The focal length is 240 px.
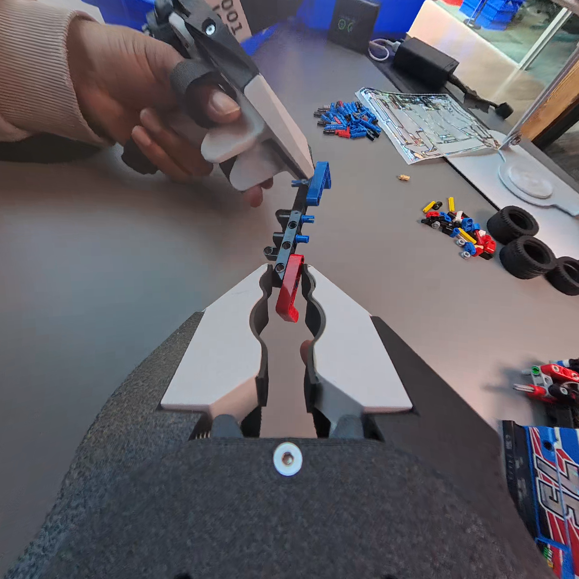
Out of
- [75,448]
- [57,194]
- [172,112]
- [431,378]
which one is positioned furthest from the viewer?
[57,194]

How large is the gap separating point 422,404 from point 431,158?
0.38 m

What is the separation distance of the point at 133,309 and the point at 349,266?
0.18m

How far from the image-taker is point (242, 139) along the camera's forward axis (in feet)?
0.52

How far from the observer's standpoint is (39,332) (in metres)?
0.16

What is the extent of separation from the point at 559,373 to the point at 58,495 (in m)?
0.33

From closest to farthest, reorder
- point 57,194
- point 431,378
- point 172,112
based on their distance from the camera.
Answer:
point 431,378
point 172,112
point 57,194

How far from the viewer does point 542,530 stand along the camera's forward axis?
14.8cm

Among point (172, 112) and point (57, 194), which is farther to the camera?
point (57, 194)

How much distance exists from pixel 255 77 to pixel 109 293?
0.17 metres

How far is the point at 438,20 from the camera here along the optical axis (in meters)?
3.04

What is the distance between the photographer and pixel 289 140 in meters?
0.15

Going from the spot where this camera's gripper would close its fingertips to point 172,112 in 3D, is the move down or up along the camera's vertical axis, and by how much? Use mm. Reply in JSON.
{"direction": "up", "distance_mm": 117}

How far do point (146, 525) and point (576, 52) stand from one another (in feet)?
1.59

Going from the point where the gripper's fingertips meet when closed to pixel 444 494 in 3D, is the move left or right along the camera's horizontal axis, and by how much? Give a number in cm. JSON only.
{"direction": "right", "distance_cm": 2.9}

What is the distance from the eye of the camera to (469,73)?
2392 millimetres

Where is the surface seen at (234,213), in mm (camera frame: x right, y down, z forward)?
(-53, -73, 232)

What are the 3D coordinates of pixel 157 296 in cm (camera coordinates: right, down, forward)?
(-10.0, 0.5, 18.4)

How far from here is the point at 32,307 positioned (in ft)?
0.54

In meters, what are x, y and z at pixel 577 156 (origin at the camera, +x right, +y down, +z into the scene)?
(2.361, -1.091, 1.995)

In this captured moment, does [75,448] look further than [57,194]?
No

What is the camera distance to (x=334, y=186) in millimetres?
274

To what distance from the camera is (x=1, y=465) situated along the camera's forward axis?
12.8 centimetres

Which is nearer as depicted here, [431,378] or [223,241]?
[431,378]

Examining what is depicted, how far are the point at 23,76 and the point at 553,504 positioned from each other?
0.43 metres

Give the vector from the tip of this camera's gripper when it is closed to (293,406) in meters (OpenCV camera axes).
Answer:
(0.003, 0.095, 0.014)

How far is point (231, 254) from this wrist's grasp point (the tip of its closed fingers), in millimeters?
79
